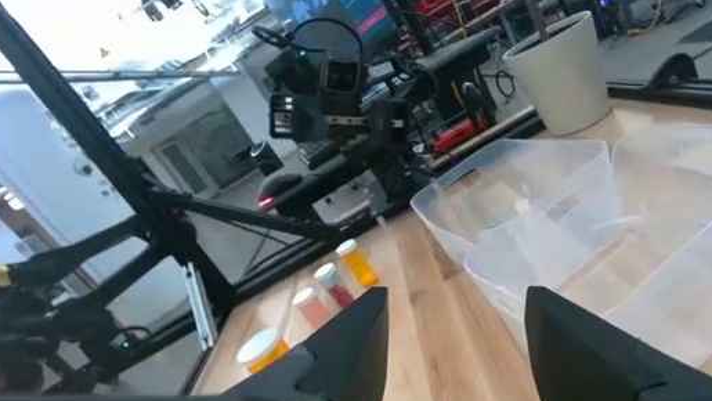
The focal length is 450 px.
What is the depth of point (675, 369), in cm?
6.4
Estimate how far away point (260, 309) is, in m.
0.711
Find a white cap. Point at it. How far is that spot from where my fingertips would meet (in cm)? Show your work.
Where the fingertips would meet: at (451, 303), depth ≈ 10.9 cm
White cap: at (260, 343), depth ≈ 43.7 cm
Ahead = object depth - fingertip depth = 43.7 - 10.9 = 32.8 cm
Right of the fingertips ≈ -15.5 cm
Down from the fingertips ≈ 9.6 cm
Total distance = sqrt(ahead^2 + right^2 + down^2) = sqrt(32.8^2 + (-15.5)^2 + 9.6^2) = 37.5 cm
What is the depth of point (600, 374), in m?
0.068
